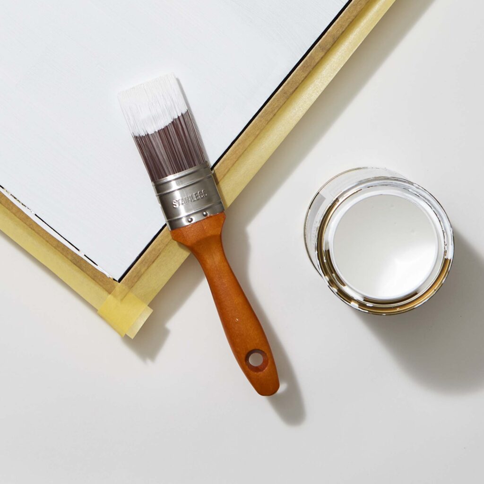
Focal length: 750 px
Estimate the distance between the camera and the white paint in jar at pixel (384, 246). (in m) 0.457m.
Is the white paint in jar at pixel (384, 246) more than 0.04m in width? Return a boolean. True
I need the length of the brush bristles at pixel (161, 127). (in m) 0.061m.
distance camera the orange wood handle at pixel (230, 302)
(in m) 0.485m.
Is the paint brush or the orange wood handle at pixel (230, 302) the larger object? The paint brush.
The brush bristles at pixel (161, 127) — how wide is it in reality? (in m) 0.039m.
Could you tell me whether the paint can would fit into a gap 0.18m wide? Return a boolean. True
